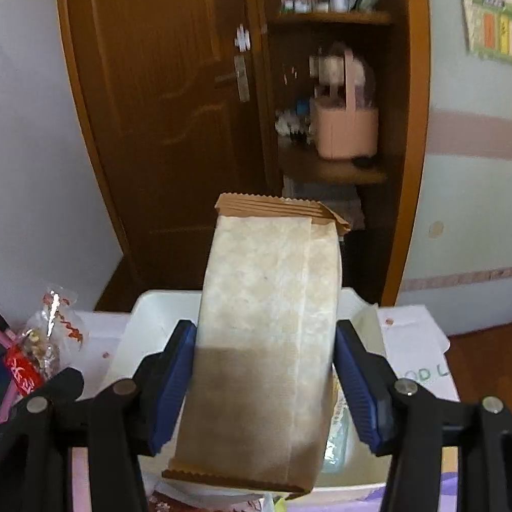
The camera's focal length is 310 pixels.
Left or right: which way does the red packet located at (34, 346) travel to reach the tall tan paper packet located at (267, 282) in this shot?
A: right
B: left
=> A
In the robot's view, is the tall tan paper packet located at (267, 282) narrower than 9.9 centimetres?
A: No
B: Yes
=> B
